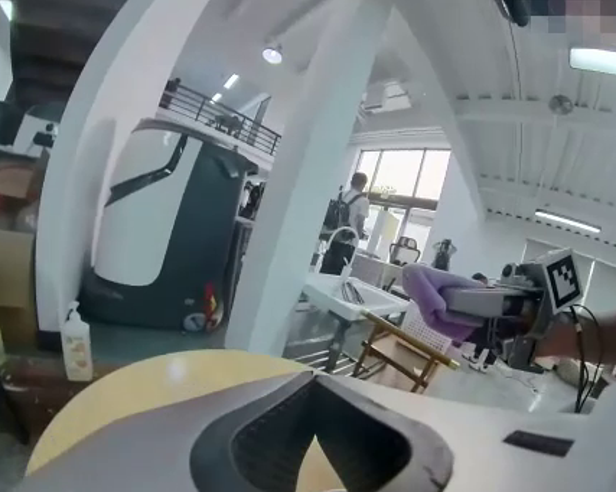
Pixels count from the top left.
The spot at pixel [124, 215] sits 81.2cm from the camera.
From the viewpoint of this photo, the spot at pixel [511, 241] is 382.7cm away.
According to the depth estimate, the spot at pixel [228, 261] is 124.2cm from the camera.
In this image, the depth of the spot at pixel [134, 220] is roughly 83.5cm.
